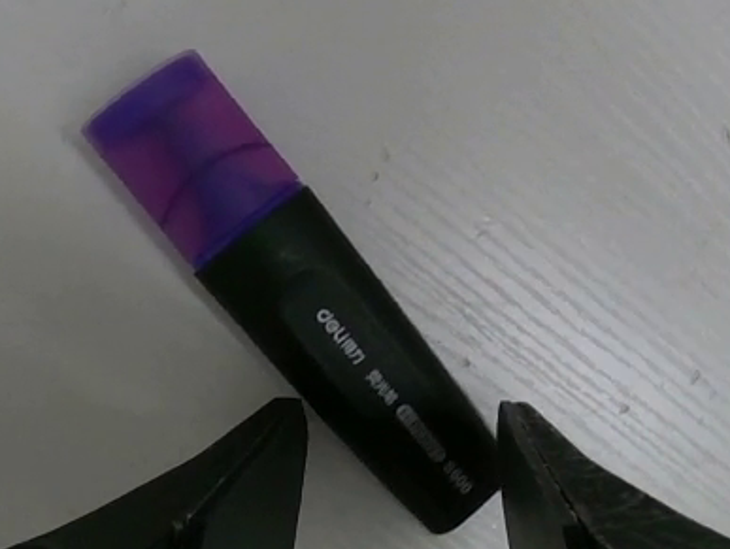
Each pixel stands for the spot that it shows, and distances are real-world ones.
<question>Kindly provide the distance between the spot at pixel (527, 442) and the spot at pixel (355, 70).</question>
<answer>about 3.4 inches</answer>
<question>Guess how far the spot at pixel (334, 148) is from the lens.</question>
<answer>about 6.1 inches</answer>
<question>The spot at pixel (725, 138) vs the spot at pixel (527, 442), which is nearer the lens?</question>
<answer>the spot at pixel (527, 442)</answer>
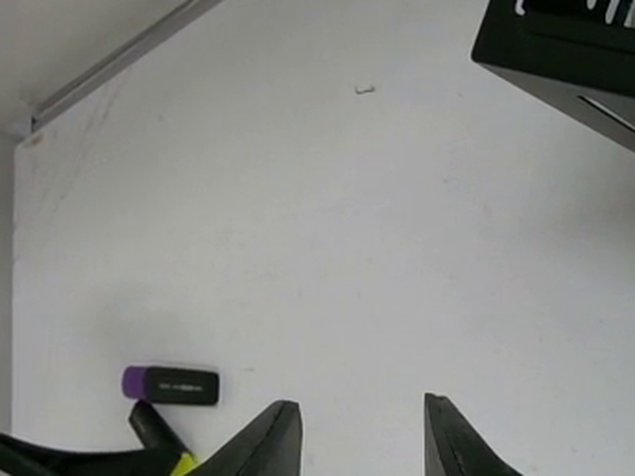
<question>Kindly provide the distance between the spot at pixel (87, 432) and the spot at pixel (154, 117).</question>
<answer>about 10.8 inches</answer>
<question>Guess how far the spot at pixel (26, 11) is from the lens.</question>
<answer>about 24.8 inches</answer>
<question>The spot at pixel (558, 408) vs the spot at pixel (154, 117), which is nearer the lens?</question>
<answer>the spot at pixel (558, 408)</answer>
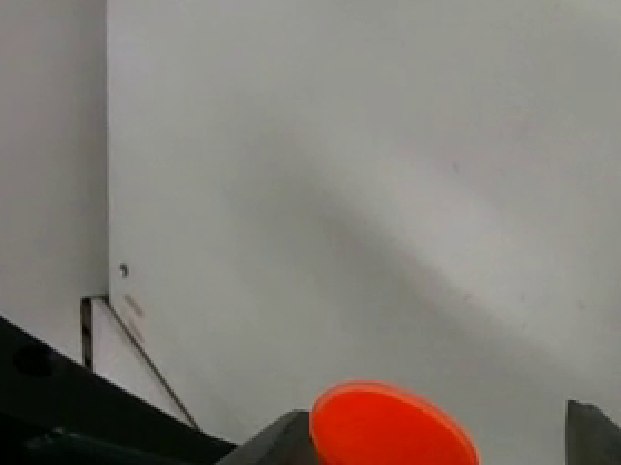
<question>Kindly provide the distance between the spot at pixel (568, 379) and the spot at pixel (341, 1).</question>
<answer>about 6.7 inches</answer>
<question>Guess how far the spot at pixel (568, 379) is from the lens.</question>
<answer>about 10.5 inches</answer>
<question>The spot at pixel (208, 181) vs the spot at pixel (493, 134), which is nearer the lens?</question>
<answer>the spot at pixel (493, 134)</answer>
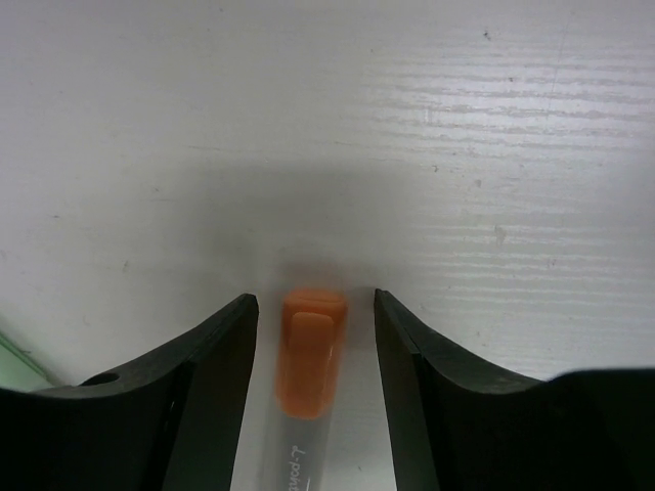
<question>Kindly provide the distance between the spot at pixel (1, 312) and the spot at pixel (270, 235).</question>
<answer>about 5.0 inches</answer>
<question>Guess how far the spot at pixel (270, 235) is from the lens.</question>
<answer>about 6.0 inches</answer>
<question>The spot at pixel (1, 312) vs the spot at pixel (536, 304), which is nearer the lens?</question>
<answer>the spot at pixel (536, 304)</answer>
